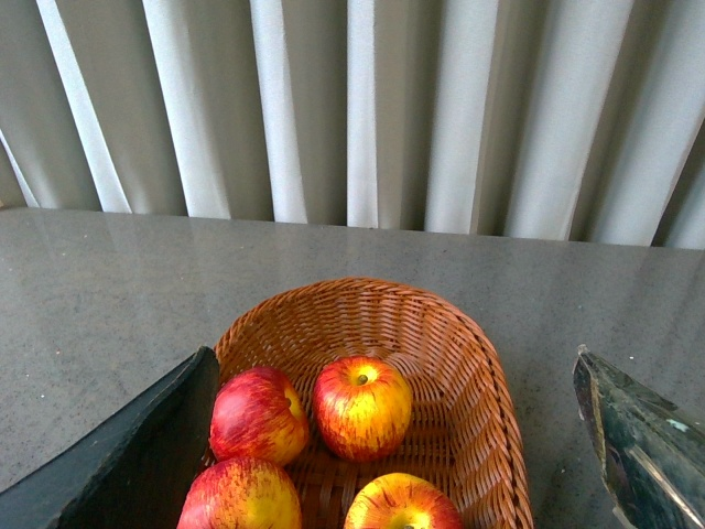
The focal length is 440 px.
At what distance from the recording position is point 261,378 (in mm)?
301

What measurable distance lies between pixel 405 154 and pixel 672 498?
599 millimetres

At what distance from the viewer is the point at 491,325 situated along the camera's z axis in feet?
1.607

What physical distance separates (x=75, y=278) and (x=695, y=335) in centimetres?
75.4

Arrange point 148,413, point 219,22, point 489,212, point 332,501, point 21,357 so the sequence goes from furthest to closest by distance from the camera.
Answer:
point 489,212
point 219,22
point 21,357
point 332,501
point 148,413

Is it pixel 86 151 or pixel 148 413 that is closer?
pixel 148 413

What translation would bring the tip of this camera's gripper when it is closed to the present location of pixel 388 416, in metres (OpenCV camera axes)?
(0.015, 0.074, 0.188)

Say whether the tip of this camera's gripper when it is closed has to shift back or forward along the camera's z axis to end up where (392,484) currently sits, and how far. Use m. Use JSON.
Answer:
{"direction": "forward", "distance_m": 0.147}

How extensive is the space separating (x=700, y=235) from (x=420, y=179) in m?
0.416

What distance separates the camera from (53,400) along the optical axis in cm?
40.2

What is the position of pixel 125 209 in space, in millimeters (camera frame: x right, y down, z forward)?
(-390, -106, 752)

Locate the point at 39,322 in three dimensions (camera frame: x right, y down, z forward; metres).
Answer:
(-0.360, 0.059, 0.502)

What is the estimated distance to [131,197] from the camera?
724mm

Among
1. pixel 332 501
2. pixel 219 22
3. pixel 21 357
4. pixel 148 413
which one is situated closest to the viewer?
pixel 148 413

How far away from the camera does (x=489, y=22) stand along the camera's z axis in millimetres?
504

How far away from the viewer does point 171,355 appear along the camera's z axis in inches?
17.69

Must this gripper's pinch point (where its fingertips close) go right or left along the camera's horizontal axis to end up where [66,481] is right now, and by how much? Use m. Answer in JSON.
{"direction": "left", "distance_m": 0.049}

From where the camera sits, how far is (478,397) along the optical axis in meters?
0.328

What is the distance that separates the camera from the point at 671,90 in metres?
0.534

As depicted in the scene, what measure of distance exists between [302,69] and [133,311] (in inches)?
14.66

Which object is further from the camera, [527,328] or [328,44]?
[328,44]

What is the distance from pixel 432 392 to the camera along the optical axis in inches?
15.00

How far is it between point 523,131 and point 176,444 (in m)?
0.630

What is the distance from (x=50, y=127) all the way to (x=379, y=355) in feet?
2.158

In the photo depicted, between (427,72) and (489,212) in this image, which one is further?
(489,212)

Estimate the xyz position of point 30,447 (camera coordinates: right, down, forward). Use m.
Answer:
(-0.264, 0.145, 0.358)

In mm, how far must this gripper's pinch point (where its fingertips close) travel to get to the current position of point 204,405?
41
